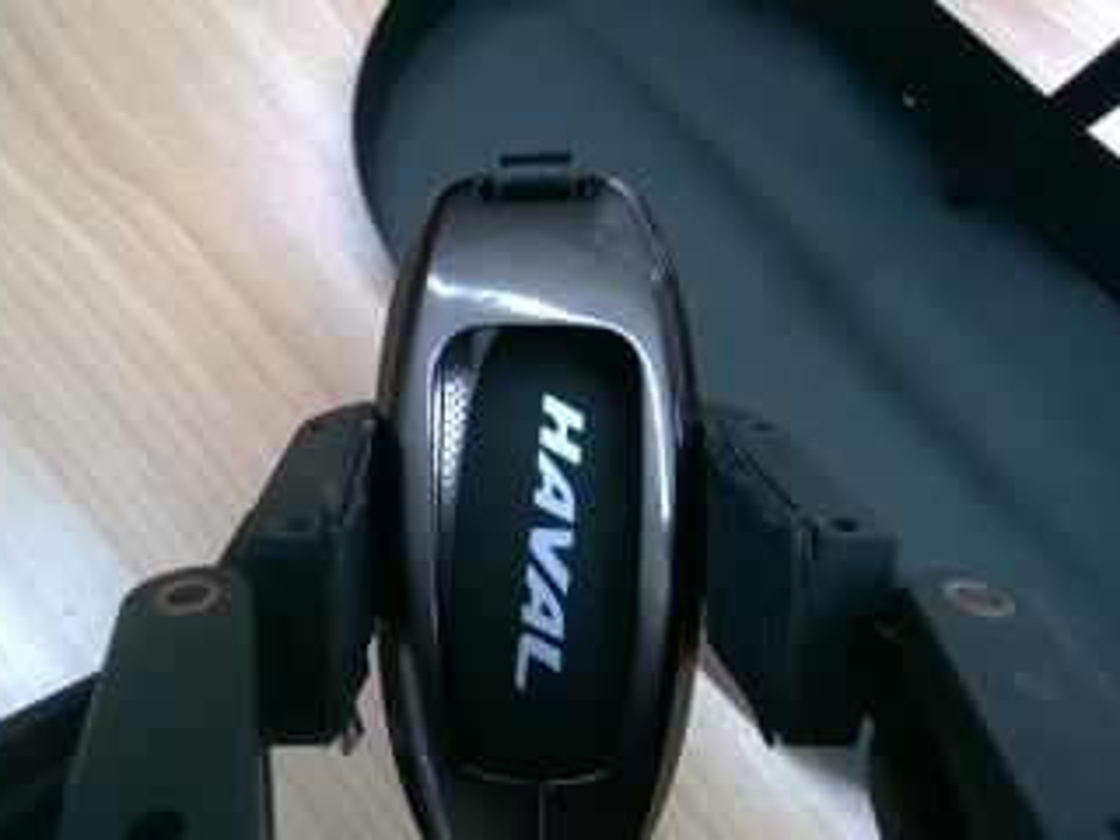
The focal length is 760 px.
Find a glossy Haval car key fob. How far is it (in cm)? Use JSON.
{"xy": [537, 586], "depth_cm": 8.4}
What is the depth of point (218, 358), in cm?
22.5
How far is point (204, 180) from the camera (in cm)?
23.5
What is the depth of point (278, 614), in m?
0.070
